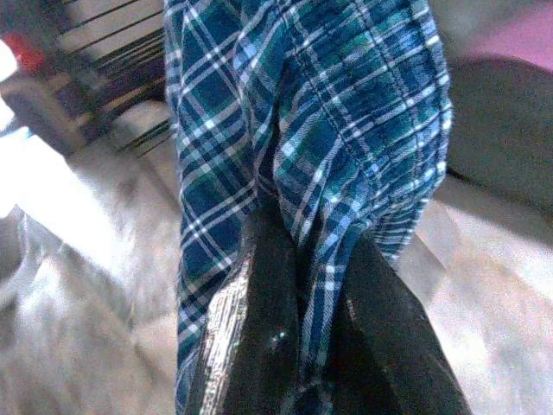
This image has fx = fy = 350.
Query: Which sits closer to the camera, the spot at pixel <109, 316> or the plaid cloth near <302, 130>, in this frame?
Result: Of the plaid cloth near <302, 130> and the spot at pixel <109, 316>, the one nearer the lens is the plaid cloth near <302, 130>.
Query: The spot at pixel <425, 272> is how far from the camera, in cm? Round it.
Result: Along the camera's viewing axis, the spot at pixel <425, 272> is 95 centimeters out.
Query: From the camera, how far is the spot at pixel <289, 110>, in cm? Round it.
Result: The spot at pixel <289, 110> is at a depth of 8 centimeters.
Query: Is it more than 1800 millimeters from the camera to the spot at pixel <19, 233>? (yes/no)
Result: No
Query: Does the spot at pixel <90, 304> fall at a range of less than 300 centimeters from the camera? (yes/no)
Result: Yes
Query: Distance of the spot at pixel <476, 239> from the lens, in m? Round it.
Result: The spot at pixel <476, 239> lies at roughly 0.98 meters from the camera.
